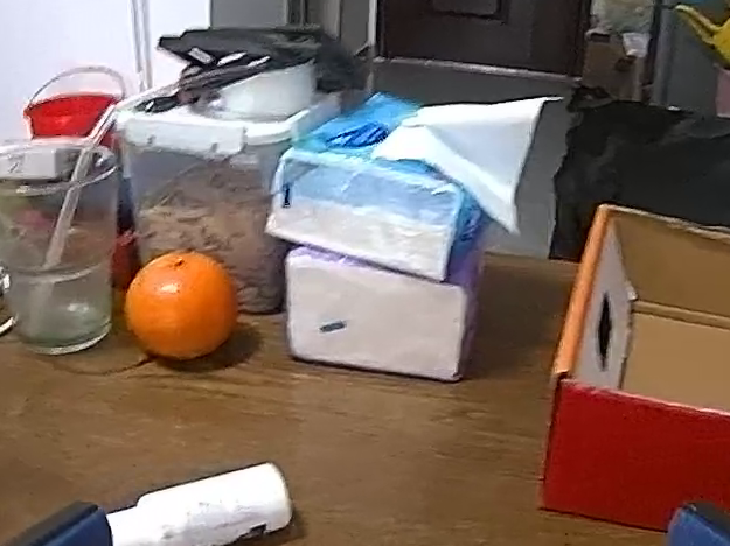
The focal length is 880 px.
breadth of the orange (cm) = 6.2
the orange observed depth (cm) = 46.4
